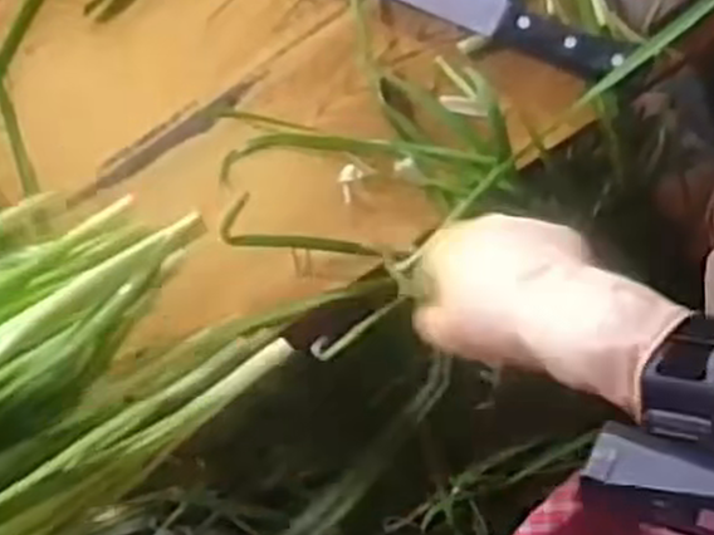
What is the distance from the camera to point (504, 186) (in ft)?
2.125

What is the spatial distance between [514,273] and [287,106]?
253 millimetres

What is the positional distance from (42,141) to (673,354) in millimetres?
478

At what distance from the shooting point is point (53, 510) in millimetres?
369

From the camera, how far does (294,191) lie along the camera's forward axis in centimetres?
67.8

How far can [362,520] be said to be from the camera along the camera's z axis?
86.7 centimetres

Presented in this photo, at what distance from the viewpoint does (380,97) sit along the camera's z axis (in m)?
0.672

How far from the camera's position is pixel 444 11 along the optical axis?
0.662 m

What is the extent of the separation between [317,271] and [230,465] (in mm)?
298

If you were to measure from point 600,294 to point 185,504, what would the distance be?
1.824 ft

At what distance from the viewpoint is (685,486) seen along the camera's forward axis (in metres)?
0.395

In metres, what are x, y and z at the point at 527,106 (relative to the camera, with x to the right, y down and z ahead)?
(0.115, -0.106, 0.653)

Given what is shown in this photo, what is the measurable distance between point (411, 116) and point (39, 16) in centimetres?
26.2

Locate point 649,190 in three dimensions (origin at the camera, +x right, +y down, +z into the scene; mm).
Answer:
(230, -60, 758)

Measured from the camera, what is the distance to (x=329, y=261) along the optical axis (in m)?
0.674

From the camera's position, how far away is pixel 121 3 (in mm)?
718

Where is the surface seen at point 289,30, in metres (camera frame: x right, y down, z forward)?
(-0.039, -0.157, 0.690)
